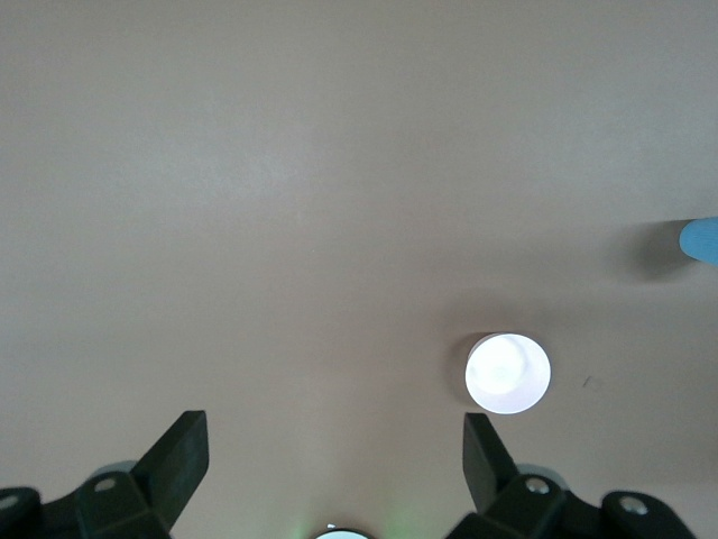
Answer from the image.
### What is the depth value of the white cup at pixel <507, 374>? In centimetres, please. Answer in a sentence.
The depth of the white cup at pixel <507, 374> is 64.9 cm.

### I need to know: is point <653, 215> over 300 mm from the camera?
Yep

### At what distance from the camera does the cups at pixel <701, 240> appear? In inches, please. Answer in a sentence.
The camera sees the cups at pixel <701, 240> at a depth of 21.8 in.

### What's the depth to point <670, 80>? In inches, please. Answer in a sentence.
The depth of point <670, 80> is 22.7 in.

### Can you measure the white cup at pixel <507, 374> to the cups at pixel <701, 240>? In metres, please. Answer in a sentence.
The real-world distance between the white cup at pixel <507, 374> and the cups at pixel <701, 240> is approximately 0.307 m.

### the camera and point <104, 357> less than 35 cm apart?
Nope

